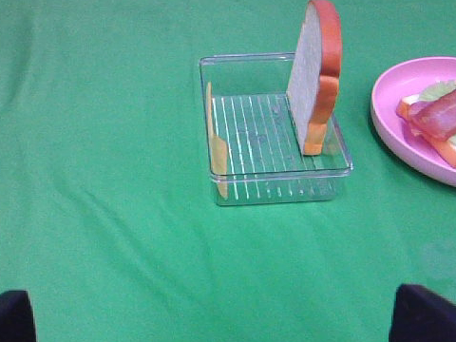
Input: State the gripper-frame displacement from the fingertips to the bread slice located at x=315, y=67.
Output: Head 10.3 centimeters to the right, 2.8 centimeters up and 35.7 centimeters forward.
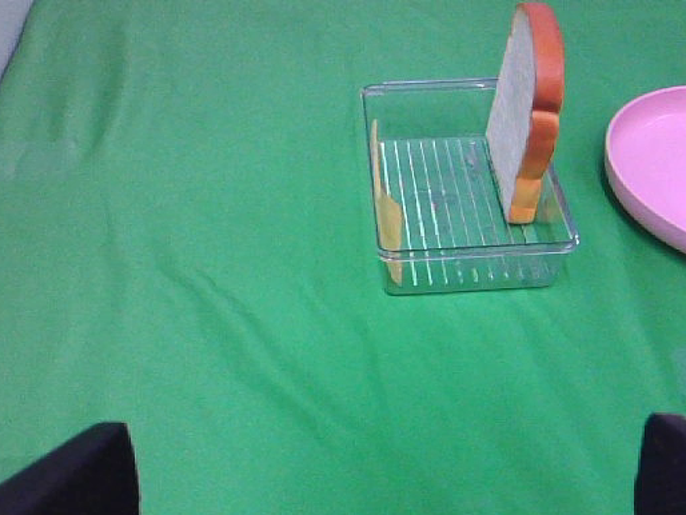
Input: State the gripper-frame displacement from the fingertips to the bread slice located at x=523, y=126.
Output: Head 9.9 centimeters to the right, 1.8 centimeters up and 35.8 centimeters forward.
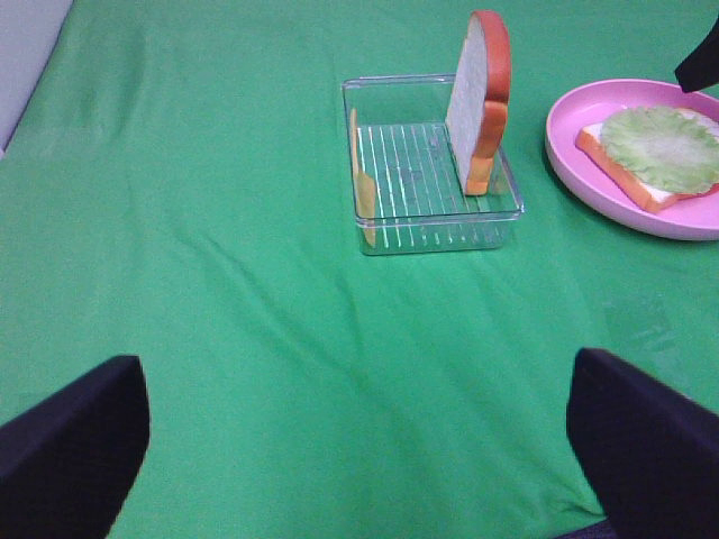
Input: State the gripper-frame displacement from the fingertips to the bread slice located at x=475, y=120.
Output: Head 10.3 centimeters to the right, 0.6 centimeters up and 36.1 centimeters forward.
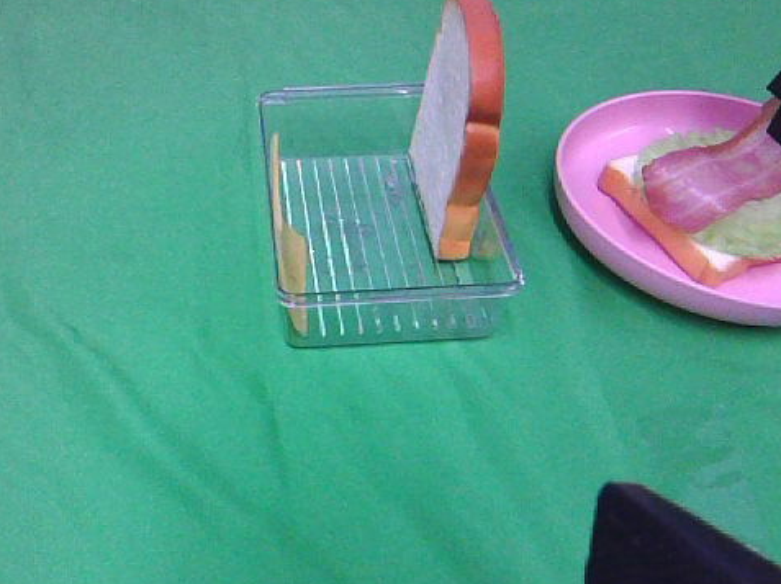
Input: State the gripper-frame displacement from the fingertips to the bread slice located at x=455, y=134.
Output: Head 10.3 centimeters to the right, 1.5 centimeters up and 35.7 centimeters forward.
